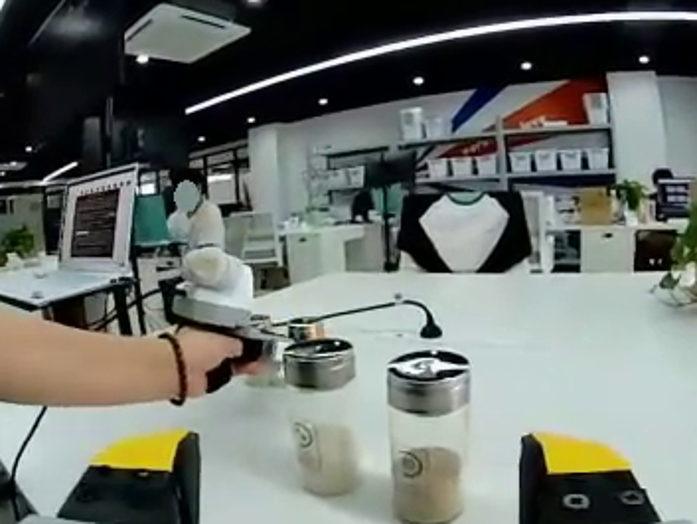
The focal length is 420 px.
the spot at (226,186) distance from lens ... 6049 millimeters.
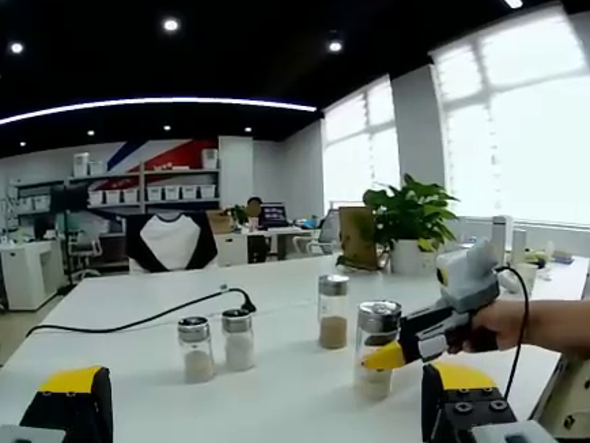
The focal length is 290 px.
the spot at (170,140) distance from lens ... 5070 millimeters.
